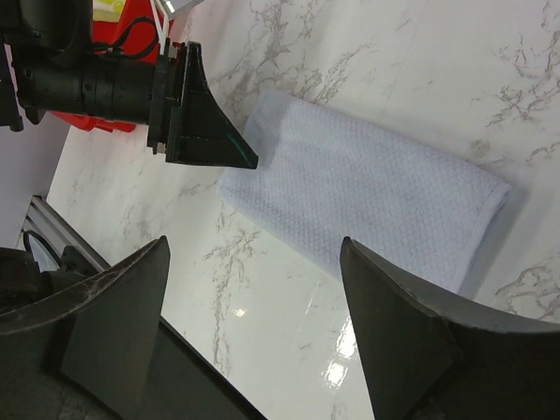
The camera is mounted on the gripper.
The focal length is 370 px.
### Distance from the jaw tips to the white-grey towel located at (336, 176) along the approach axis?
5.6 in

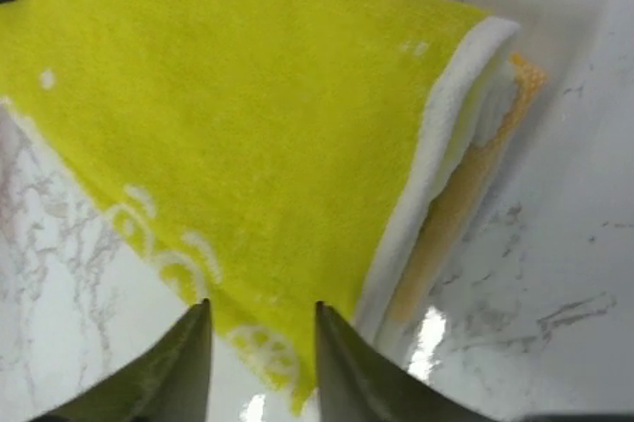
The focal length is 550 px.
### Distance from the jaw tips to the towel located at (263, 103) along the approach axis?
2.3 in

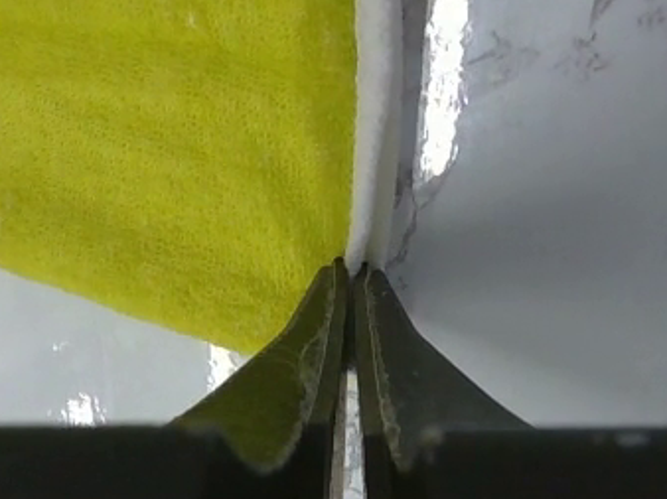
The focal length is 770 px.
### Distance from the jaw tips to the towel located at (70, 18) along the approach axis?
1.8 in

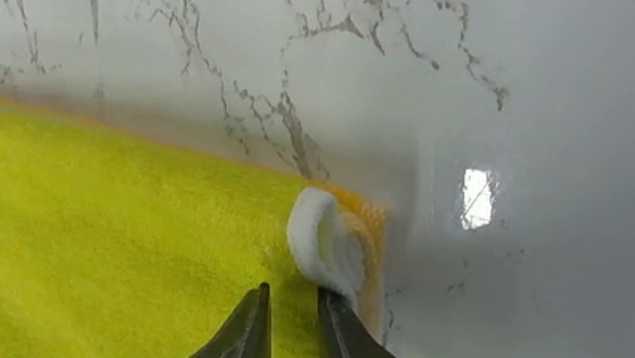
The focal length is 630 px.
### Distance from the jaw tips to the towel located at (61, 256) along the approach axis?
1.7 in

